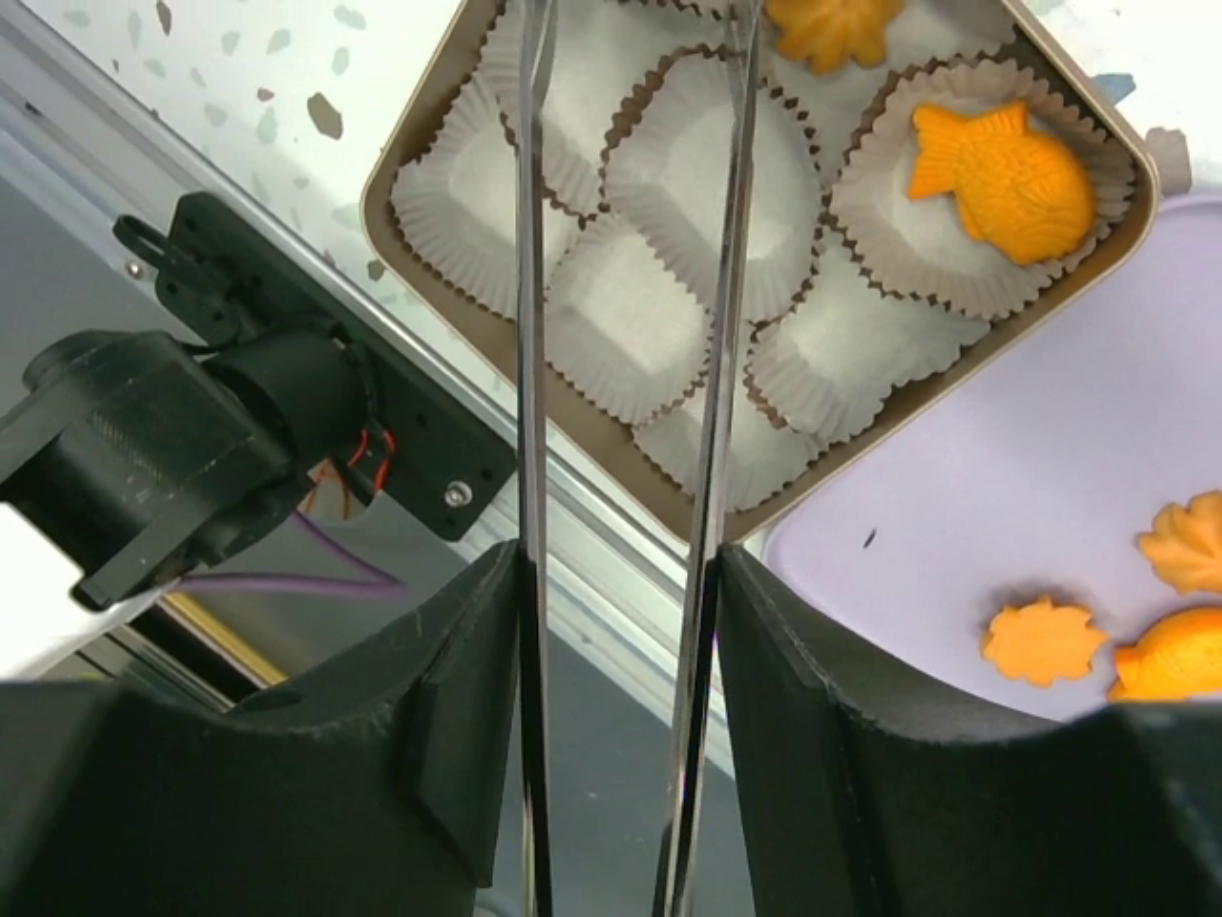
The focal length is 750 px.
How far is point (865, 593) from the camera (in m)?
0.331
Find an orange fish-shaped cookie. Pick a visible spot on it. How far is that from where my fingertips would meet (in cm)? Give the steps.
Where the fingertips would meet: at (619, 561), depth ≈ 14.9 cm
Orange fish-shaped cookie: at (1003, 174), depth ≈ 22.4 cm
Forward = object depth - fingertip depth = 22.4 - 14.9 = 7.5 cm
Right of the fingertips ≈ 11.5 cm
Down from the fingertips ≈ -10.7 cm
Total distance = √(forward² + right² + down²) = √(7.5² + 11.5² + (-10.7)²) = 17.4 cm
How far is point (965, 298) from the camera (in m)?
0.239
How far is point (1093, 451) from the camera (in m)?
0.270
